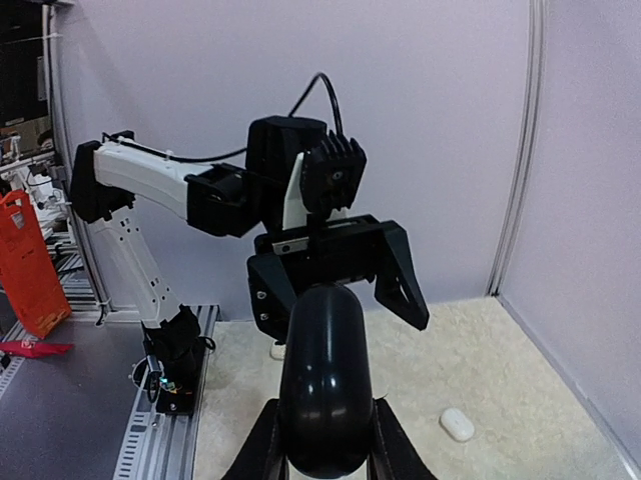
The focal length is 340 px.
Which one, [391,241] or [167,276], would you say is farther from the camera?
[167,276]

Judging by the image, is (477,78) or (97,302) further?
(97,302)

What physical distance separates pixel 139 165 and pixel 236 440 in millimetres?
429

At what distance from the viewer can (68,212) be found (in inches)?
23.99

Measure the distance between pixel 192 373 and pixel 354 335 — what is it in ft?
1.913

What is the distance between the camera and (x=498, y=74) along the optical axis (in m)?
0.617

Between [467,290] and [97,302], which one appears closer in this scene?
[97,302]

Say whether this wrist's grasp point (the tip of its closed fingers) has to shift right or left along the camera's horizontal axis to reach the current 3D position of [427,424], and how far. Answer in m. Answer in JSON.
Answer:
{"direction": "right", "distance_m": 0.174}

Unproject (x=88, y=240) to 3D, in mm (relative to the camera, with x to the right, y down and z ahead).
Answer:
(-535, 5, 659)

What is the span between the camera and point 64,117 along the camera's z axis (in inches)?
21.29

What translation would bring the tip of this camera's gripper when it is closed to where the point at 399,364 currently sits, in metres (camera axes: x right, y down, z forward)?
(0.149, 0.193, 0.532)

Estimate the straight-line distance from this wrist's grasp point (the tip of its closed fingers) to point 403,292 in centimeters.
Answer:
17.3

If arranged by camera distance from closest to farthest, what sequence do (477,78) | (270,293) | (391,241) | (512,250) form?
(270,293) → (391,241) → (477,78) → (512,250)

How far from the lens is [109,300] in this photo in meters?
0.727

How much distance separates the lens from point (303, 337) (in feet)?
0.294

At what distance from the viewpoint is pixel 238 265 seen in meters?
0.748

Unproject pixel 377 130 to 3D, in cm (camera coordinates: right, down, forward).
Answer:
(10.8, -21.3, 64.6)

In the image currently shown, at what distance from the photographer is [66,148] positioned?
0.564 m

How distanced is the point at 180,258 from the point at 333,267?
557mm

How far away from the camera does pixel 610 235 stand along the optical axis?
0.474 meters

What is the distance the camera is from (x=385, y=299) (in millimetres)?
275

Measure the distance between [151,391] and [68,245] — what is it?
2.653 feet

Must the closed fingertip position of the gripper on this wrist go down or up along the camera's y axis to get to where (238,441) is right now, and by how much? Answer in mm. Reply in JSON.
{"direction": "down", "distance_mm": 269}

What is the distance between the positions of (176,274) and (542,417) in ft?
2.688

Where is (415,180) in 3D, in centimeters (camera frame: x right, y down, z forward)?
(19.9, -12.4, 70.5)

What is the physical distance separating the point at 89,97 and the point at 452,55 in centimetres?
73.8

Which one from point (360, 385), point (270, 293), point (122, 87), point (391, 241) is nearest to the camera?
point (360, 385)
